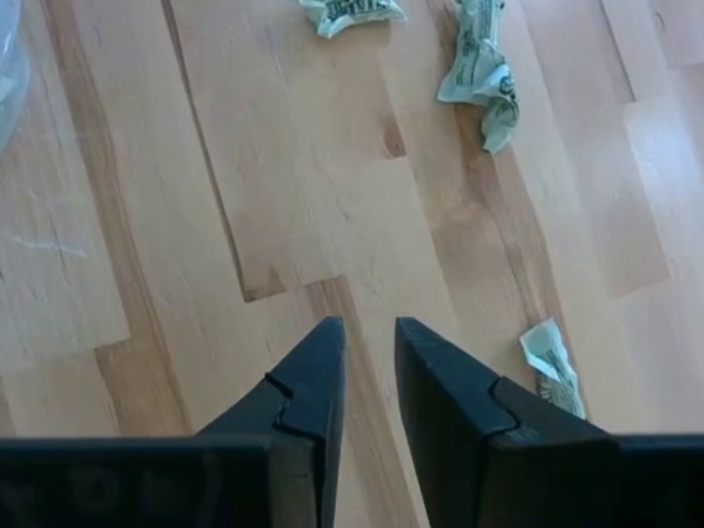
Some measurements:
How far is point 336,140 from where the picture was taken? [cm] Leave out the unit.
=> 21
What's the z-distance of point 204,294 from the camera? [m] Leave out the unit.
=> 0.18
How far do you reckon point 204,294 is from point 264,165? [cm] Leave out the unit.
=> 6
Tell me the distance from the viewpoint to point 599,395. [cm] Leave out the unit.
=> 24
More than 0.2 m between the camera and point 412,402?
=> nope
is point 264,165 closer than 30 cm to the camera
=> yep
